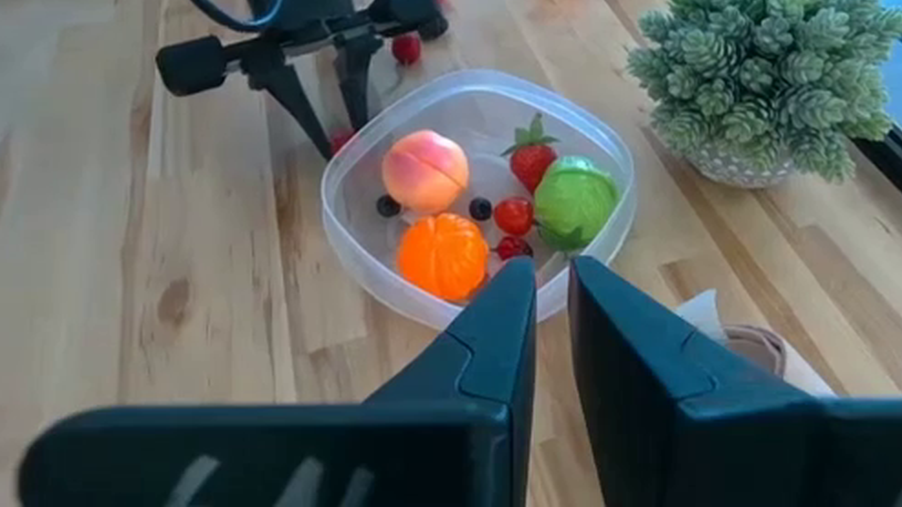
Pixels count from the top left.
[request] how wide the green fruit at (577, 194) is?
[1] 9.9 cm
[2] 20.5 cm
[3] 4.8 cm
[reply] [3]
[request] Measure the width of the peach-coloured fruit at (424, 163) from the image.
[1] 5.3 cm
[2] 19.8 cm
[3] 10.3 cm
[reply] [1]
